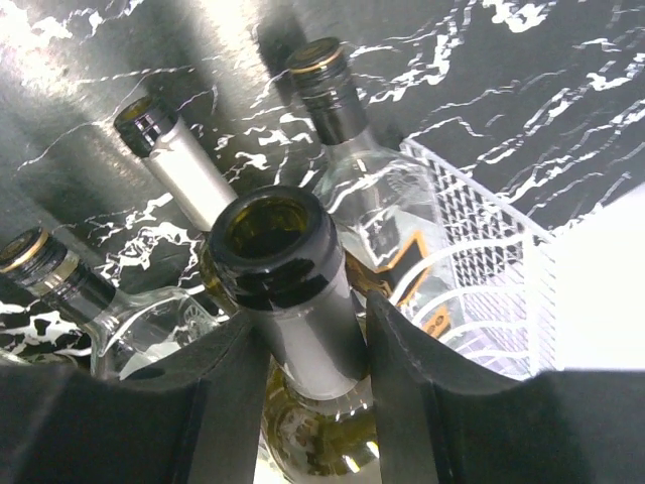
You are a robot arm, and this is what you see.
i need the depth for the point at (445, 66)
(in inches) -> I'd estimate 10.7 inches.
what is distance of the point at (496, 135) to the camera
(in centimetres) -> The depth is 32.3 centimetres.
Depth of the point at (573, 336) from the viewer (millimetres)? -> I'd say 390 millimetres.
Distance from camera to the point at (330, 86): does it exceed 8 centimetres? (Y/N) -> Y.
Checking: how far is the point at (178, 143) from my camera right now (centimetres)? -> The depth is 18.5 centimetres.
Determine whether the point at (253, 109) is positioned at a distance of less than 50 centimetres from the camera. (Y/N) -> Y.
